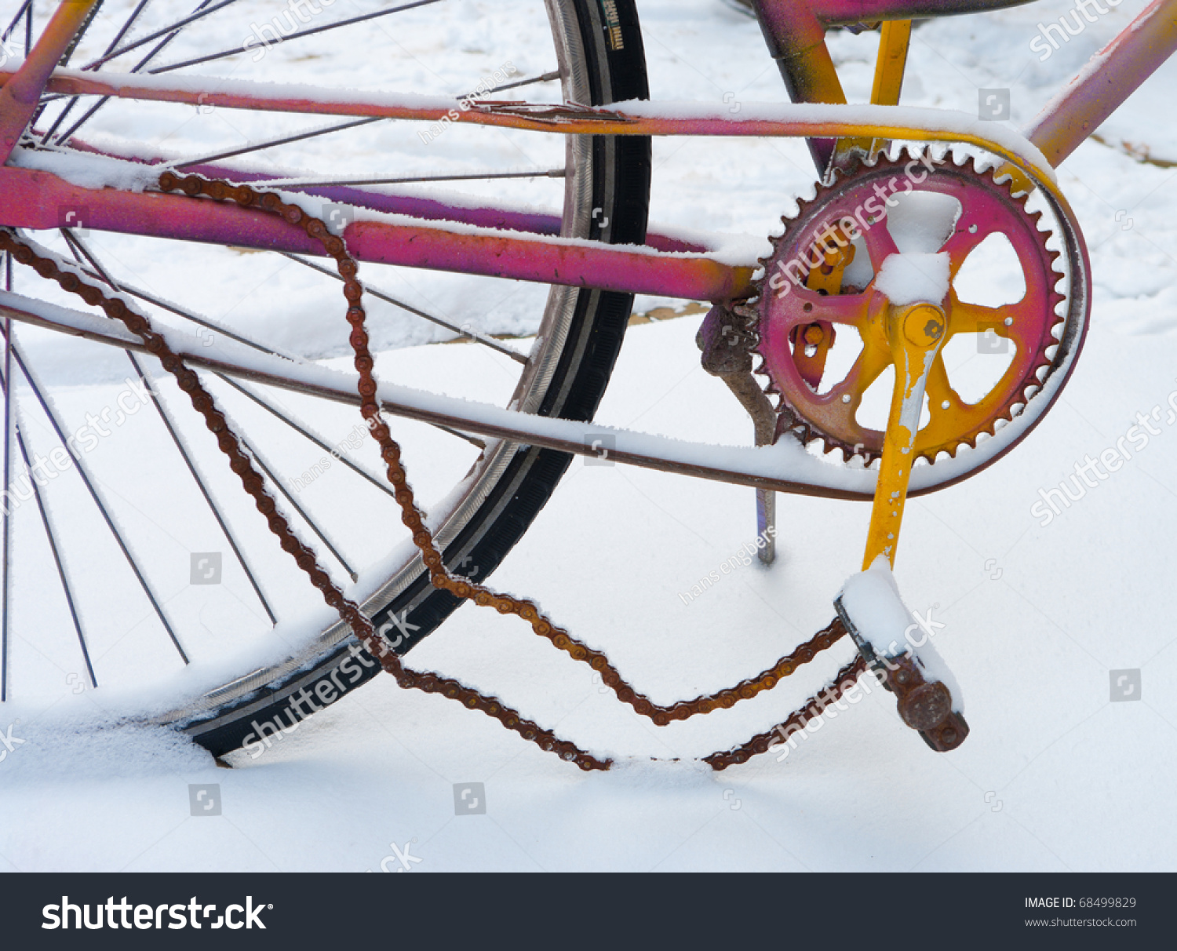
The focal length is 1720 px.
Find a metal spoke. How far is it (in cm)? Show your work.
Location: (174, 437)
Edge pixels: (65, 232), (273, 621)
Size in the image = sqrt((273 - 65)^2 + (621 - 232)^2) = 441 px
Physical size ≈ 27.4 cm
Depth = focal length * physical size / size in the image = 1720 * 27.4 / 441 = 106.9 cm
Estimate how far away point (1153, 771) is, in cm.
104.3
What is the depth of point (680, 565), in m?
1.249
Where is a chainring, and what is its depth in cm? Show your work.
Location: (869, 305)
Edge pixels: (760, 373), (1050, 232)
Size in the image = sqrt((1050 - 760)^2 + (373 - 232)^2) = 322 px
Physical size ≈ 18.3 cm
Depth = focal length * physical size / size in the image = 1720 * 18.3 / 322 = 97.8 cm
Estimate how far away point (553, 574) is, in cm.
125.0
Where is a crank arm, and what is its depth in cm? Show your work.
Location: (903, 419)
Edge pixels: (865, 570), (922, 301)
Size in the image = sqrt((922 - 865)^2 + (570 - 301)^2) = 275 px
Physical size ≈ 15.4 cm
Depth = focal length * physical size / size in the image = 1720 * 15.4 / 275 = 96.3 cm
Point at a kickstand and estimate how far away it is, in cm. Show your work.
Location: (739, 379)
Edge pixels: (720, 304), (774, 558)
Size in the image = sqrt((774 - 720)^2 + (558 - 304)^2) = 260 px
Physical size ≈ 15.8 cm
Depth = focal length * physical size / size in the image = 1720 * 15.8 / 260 = 104.5 cm
